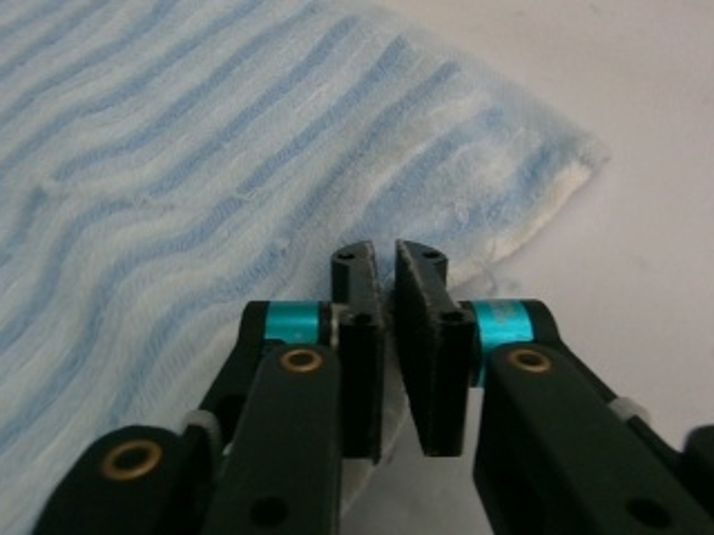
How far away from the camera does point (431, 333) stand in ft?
0.242

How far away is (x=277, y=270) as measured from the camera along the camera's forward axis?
0.101 m

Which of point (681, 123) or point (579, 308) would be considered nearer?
point (579, 308)

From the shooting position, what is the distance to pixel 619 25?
15.6cm

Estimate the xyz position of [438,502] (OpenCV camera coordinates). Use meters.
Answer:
(0.016, 0.046, 0.096)

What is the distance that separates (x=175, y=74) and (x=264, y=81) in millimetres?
29

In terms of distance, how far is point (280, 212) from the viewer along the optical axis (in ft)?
0.352

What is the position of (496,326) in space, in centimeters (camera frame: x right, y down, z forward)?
(2.2, 0.9, 7.7)

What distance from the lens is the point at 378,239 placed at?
0.103 metres

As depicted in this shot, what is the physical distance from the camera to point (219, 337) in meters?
0.095

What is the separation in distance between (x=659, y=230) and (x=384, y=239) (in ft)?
0.234

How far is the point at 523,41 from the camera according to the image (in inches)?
6.04

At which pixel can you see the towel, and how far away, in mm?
(139,168), 118 mm

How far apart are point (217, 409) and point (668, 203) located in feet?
0.394

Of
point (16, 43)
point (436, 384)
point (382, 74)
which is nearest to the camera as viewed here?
point (436, 384)

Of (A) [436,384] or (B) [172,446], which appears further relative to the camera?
(A) [436,384]

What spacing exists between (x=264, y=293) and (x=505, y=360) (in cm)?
5.1

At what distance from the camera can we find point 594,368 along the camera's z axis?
10.7 centimetres
